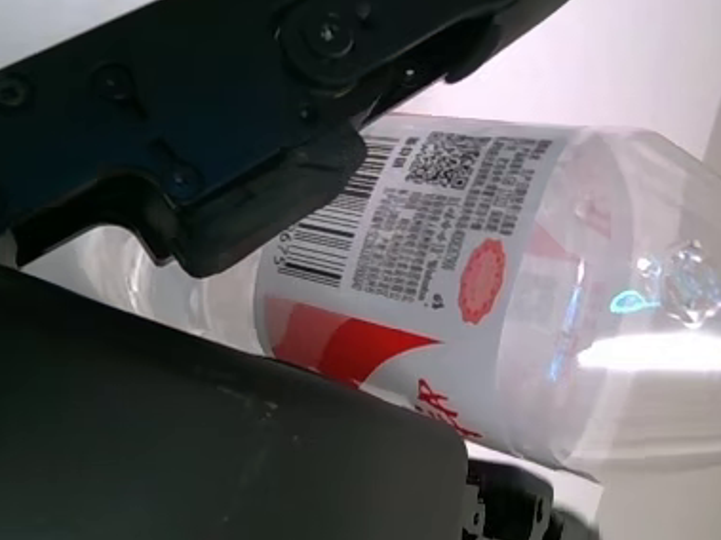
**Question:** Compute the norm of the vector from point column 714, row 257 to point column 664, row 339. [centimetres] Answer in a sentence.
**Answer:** A straight line from point column 714, row 257 to point column 664, row 339 would be 1.4 cm long.

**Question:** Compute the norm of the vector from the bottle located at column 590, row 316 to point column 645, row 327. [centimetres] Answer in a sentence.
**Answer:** A straight line from the bottle located at column 590, row 316 to point column 645, row 327 would be 0.8 cm long.

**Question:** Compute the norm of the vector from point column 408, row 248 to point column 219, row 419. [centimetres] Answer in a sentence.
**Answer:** A straight line from point column 408, row 248 to point column 219, row 419 would be 5.3 cm long.

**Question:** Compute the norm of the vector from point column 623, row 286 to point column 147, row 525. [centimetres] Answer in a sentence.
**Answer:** A straight line from point column 623, row 286 to point column 147, row 525 would be 6.9 cm long.

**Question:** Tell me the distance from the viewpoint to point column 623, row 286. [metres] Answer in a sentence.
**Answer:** The distance between the lens and point column 623, row 286 is 0.101 m.

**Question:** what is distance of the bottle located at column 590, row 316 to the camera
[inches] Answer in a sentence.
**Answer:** The camera is separated from the bottle located at column 590, row 316 by 4.0 in.

